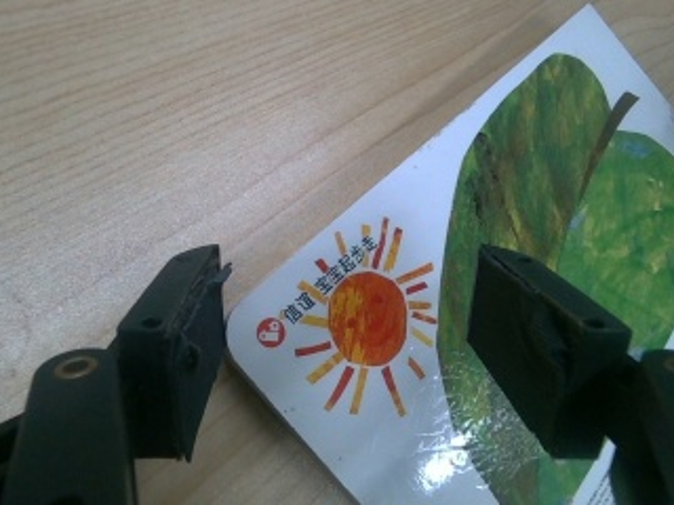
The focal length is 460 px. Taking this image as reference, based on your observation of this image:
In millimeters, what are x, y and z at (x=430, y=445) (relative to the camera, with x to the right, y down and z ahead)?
(25, 51, 124)

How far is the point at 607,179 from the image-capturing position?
17.0 centimetres

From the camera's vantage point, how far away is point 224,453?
0.107m

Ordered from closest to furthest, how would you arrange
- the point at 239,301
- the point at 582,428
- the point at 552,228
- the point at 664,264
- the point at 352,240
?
the point at 582,428 < the point at 239,301 < the point at 352,240 < the point at 552,228 < the point at 664,264

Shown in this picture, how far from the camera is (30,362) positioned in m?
0.094

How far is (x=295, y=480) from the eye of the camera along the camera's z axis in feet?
0.367

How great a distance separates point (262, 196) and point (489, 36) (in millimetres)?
114

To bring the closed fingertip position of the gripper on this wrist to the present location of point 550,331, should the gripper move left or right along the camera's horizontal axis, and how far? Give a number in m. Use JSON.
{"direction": "right", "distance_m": 0.035}

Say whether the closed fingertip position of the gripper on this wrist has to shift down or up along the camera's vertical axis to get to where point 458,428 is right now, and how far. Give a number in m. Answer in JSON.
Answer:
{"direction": "down", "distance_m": 0.034}

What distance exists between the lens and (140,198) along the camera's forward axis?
111 millimetres

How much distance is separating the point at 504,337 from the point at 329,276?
48 millimetres

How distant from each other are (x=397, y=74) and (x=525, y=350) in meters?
0.105

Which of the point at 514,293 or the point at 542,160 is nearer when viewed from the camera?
the point at 514,293

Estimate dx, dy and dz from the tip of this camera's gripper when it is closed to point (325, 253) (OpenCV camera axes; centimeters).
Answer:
(-0.3, -0.7, 1.0)

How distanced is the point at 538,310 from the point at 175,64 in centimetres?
10.9

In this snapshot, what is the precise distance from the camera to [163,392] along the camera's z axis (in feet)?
0.215

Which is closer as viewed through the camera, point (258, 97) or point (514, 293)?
point (514, 293)

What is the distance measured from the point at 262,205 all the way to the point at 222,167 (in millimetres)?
15

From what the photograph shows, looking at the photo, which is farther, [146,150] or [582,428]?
[146,150]

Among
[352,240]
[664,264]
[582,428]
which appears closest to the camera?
[582,428]

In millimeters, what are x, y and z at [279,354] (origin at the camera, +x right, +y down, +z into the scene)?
(-15, 25, 113)

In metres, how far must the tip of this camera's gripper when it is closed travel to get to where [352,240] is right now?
0.018

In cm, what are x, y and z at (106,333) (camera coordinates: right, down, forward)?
(-5.4, 1.9, 10.2)

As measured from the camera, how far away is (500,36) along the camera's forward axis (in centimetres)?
17.8

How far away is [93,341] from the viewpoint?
10.0cm

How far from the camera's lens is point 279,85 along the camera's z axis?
0.443 feet
